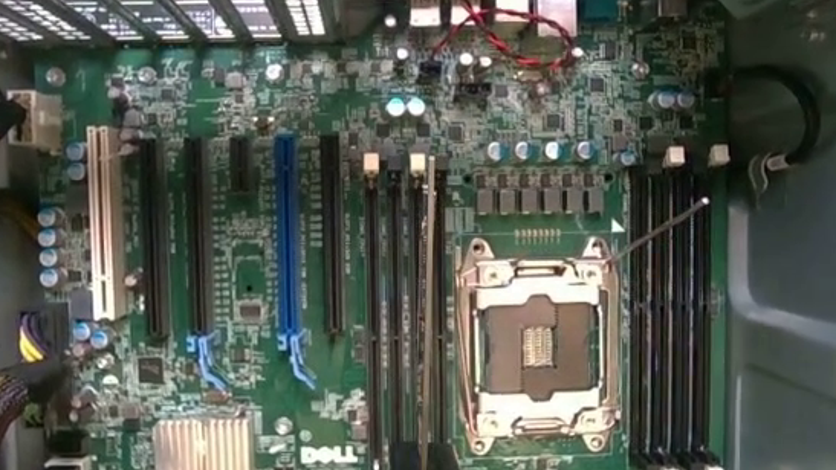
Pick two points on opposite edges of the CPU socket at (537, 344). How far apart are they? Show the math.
True span ≈ 8.5 cm
Edge pixels: (537, 260), (537, 437)
Span in pixels = 437 - 260 = 177 px
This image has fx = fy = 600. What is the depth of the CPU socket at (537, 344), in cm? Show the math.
Depth = focal length * true span / span in pixels = 600 * 8.5 / 177 = 28.8 cm
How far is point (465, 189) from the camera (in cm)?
28.5
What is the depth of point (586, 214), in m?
0.286
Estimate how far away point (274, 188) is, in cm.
28.3
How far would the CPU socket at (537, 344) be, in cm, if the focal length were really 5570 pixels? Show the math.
Depth = focal length * true span / span in pixels = 5570 * 8.5 / 177 = 267.5 cm
